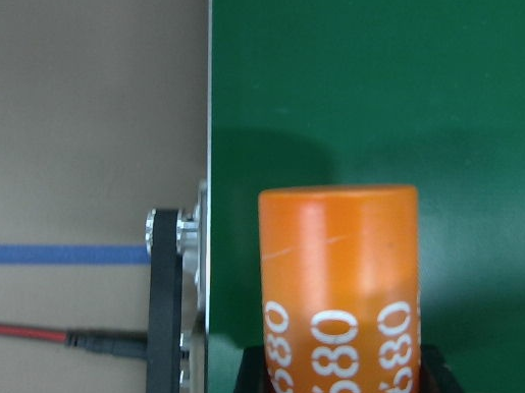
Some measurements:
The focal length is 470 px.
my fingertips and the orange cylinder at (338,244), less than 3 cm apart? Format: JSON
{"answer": false}

